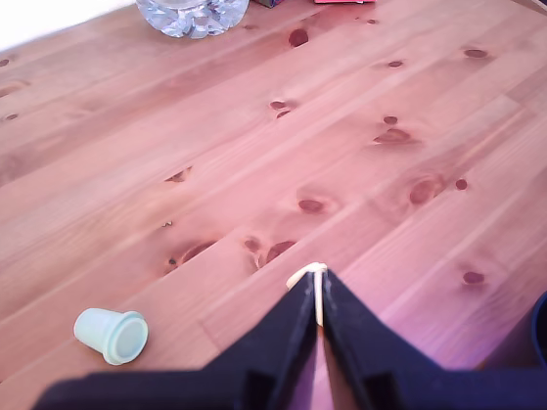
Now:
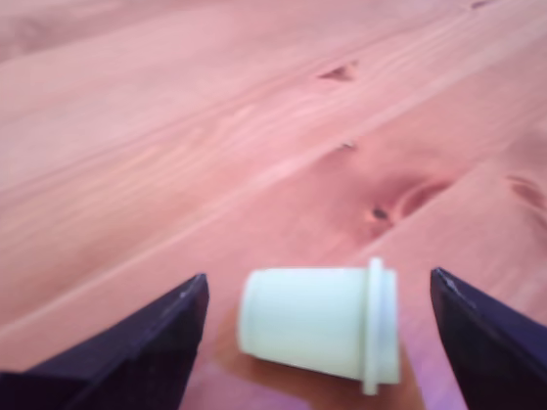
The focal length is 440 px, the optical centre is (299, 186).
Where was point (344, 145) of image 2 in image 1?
[167, 223]
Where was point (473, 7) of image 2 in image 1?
[278, 116]
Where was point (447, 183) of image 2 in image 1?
[212, 242]
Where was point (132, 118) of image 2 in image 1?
[61, 216]
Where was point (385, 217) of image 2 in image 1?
[174, 263]
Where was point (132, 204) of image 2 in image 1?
[56, 263]
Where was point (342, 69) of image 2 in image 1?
[180, 174]
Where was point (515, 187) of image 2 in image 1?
[246, 241]
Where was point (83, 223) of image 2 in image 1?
[34, 274]
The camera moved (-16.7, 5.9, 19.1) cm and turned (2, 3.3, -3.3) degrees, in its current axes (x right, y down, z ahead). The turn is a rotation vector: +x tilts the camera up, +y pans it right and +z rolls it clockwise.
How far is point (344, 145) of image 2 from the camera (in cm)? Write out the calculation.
Match in image 1: (167, 223)
Lens distortion: small
With the camera's turn undone = (167, 223) rotated by (-2, -3.3, 3.3) degrees = (136, 231)
Disparity in x = 136 - 344 = -208 px
Pixels from centre = 136 - 299 = -163 px
Depth = (focal length * move right - pixels from centre * move ahead) / disparity = (440 * (-16.7) - (-163) * 19.1) / (-208) = (-7348 - (-3113.3)) / (-208) = -4234.7 / (-208) = 20.4 cm
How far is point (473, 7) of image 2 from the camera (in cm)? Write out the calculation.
Match in image 1: (278, 116)
Lens distortion: small
With the camera's turn undone = (278, 116) rotated by (-2, -3.3, 3.3) degrees = (256, 130)
Disparity in x = 256 - 473 = -217 px
Pixels from centre = 256 - 299 = -43 px
Depth = (focal length * move right - pixels from centre * move ahead) / disparity = (440 * (-16.7) - (-43) * 19.1) / (-217) = (-7348 - (-821.3)) / (-217) = -6526.7 / (-217) = 30.1 cm
